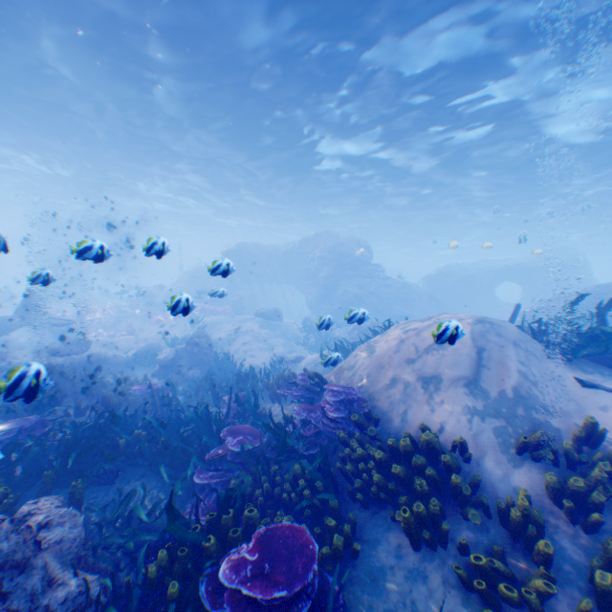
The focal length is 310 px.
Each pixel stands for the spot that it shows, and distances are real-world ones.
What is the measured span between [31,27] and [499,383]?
58.9 ft

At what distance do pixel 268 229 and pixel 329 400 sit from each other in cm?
3780

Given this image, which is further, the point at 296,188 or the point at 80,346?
the point at 296,188

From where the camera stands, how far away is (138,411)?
27.7 feet

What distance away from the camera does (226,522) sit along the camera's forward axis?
4.43m

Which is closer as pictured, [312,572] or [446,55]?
[312,572]

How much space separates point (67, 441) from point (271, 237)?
4368cm

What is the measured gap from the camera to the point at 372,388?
6785 mm

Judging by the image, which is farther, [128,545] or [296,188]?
[296,188]

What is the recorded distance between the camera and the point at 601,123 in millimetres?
14125

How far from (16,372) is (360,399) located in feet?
18.2

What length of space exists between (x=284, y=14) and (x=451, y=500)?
525 inches

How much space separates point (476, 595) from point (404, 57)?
47.3ft

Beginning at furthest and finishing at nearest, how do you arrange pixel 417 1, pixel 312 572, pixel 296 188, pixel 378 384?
pixel 296 188, pixel 417 1, pixel 378 384, pixel 312 572

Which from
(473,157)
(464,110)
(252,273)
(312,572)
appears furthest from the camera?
(252,273)

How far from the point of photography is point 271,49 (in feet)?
35.9

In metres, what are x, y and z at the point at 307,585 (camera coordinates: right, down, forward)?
(0.02, 3.33, 3.64)

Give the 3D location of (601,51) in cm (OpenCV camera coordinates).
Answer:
(984, -850, 1020)

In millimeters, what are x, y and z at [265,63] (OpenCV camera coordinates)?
(-1545, -9215, 11633)

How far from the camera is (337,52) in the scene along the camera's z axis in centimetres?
1089

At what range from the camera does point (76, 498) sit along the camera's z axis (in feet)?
16.7

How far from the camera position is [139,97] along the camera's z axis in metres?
14.2

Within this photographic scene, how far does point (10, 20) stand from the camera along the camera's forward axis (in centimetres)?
1037
